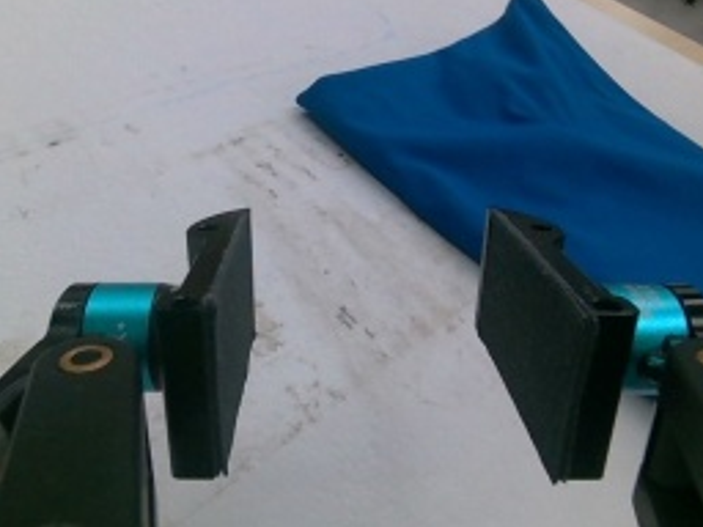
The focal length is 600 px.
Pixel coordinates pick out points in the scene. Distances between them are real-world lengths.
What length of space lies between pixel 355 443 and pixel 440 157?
0.503 feet

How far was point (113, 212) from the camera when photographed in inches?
8.56

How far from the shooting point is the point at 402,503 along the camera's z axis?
0.170 metres

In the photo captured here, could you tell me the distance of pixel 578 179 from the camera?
0.977 feet

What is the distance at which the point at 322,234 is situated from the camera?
0.235 meters

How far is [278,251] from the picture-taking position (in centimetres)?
22.4

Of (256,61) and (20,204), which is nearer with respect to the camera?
(20,204)

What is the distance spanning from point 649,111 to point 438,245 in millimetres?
215

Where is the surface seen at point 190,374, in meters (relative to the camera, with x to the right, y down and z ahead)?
(-0.022, 0.015, 0.079)

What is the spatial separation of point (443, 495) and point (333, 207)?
0.397 ft

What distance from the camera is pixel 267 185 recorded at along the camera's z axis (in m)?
0.248

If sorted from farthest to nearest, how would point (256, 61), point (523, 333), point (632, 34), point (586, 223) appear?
point (632, 34)
point (256, 61)
point (586, 223)
point (523, 333)

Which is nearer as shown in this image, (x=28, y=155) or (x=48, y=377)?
(x=48, y=377)

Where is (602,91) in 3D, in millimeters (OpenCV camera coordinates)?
(149, -102, 361)

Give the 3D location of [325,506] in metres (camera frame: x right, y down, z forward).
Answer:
(-0.007, 0.067, 0.164)

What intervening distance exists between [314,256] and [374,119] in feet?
0.306

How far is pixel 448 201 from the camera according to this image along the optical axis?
25.6 centimetres

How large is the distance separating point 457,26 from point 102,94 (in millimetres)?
245

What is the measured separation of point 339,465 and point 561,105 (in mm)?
250

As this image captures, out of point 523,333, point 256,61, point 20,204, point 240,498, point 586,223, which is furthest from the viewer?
point 256,61

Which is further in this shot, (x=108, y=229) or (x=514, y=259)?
(x=108, y=229)

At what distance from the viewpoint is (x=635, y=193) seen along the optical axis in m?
0.301

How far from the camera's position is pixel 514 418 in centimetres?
19.9
